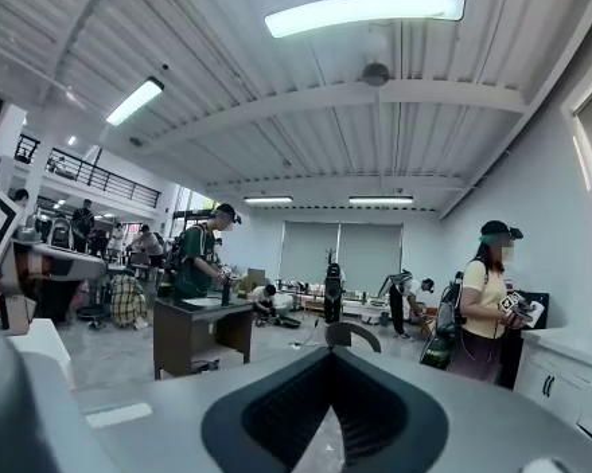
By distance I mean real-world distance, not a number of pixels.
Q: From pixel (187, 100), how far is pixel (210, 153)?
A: 1.31 m
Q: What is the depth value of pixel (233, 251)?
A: 6.19 m
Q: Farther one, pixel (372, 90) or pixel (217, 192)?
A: pixel (217, 192)
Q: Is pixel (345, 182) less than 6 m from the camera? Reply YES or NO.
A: YES
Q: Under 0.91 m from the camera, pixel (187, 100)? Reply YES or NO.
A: NO
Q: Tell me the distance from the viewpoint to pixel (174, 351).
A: 1.34 m
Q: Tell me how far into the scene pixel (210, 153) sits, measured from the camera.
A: 3.45 m
